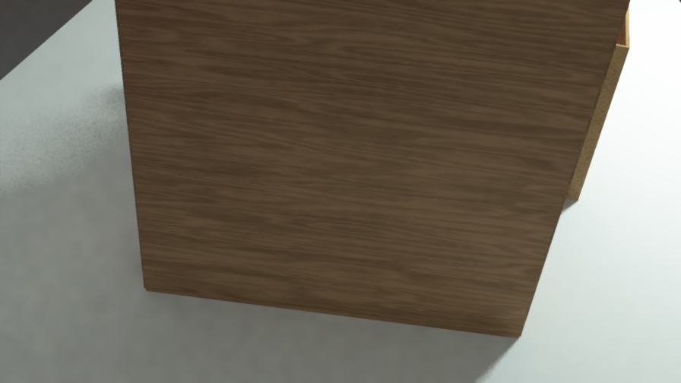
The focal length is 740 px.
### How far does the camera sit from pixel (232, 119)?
around 642 millimeters

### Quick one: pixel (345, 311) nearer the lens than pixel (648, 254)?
yes

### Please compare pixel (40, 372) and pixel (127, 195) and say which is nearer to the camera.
pixel (40, 372)

